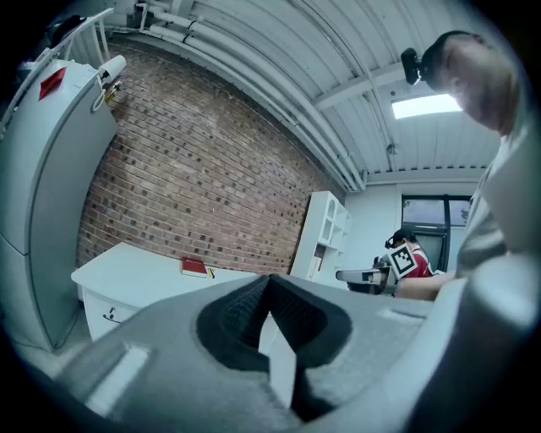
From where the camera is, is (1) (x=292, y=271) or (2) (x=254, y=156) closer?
(2) (x=254, y=156)

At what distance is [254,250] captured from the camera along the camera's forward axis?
4.266 ft

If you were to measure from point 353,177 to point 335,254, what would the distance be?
152.2cm

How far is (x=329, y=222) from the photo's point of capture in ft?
5.209

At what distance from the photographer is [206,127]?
36.27 inches

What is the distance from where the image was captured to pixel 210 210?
3.331ft

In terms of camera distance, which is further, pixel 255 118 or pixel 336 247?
pixel 336 247

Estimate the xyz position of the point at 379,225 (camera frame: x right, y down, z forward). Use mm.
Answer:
(1929, 177, 1843)

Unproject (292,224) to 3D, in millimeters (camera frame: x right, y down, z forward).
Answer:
(287, 118, 1609)

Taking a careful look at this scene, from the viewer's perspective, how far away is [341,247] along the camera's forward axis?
193.1cm

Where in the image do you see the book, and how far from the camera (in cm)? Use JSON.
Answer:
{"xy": [193, 269], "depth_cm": 77.6}

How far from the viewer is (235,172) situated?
1.124 metres

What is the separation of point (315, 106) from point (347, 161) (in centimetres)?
91.0

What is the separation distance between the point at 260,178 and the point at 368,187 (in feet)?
7.545

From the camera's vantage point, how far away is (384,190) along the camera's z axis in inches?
77.56

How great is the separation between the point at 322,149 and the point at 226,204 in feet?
5.173

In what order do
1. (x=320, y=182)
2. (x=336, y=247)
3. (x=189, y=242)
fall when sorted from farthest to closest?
1. (x=320, y=182)
2. (x=336, y=247)
3. (x=189, y=242)

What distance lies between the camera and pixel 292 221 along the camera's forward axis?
1.605 meters
